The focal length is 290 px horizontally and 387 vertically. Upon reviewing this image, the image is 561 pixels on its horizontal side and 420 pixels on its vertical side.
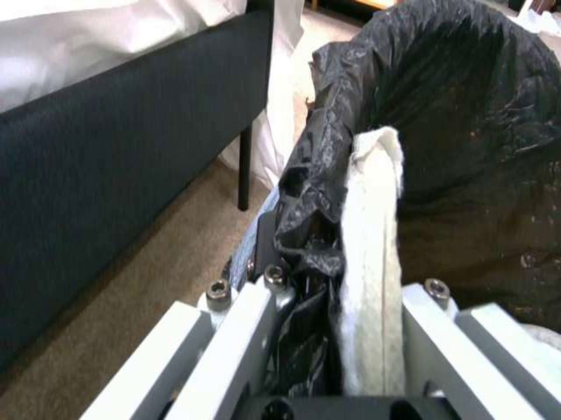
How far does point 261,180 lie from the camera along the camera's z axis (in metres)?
0.725

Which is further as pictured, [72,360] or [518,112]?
[72,360]

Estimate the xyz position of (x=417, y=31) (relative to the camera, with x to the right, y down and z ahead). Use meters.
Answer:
(0.059, -0.058, 0.124)

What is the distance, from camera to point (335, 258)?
0.086 m

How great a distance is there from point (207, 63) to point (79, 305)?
37.6 centimetres

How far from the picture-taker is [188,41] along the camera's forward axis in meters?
0.339

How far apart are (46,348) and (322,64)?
20.84 inches

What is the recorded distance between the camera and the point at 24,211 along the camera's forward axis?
238 mm

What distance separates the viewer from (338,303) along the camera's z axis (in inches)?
3.33

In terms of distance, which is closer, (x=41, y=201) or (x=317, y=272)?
(x=317, y=272)

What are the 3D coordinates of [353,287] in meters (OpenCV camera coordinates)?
(0.021, 0.017, 0.082)

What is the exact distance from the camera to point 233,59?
42.2cm

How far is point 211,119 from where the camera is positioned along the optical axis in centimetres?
42.0

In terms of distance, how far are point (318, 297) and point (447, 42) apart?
0.114 metres

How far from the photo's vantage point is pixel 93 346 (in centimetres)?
44.5

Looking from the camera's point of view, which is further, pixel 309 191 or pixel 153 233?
pixel 153 233

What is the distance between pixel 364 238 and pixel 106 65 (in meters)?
0.283

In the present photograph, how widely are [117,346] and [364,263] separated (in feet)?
1.597

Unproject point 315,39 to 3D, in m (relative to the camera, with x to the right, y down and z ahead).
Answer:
(0.183, -0.671, 1.499)

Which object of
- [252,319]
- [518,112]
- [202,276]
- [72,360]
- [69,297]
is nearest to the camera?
[252,319]

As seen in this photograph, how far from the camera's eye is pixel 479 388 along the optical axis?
2.32 inches

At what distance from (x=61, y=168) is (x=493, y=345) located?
31.2 centimetres

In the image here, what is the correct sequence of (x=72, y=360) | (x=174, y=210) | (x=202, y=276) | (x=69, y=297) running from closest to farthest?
(x=69, y=297), (x=72, y=360), (x=202, y=276), (x=174, y=210)
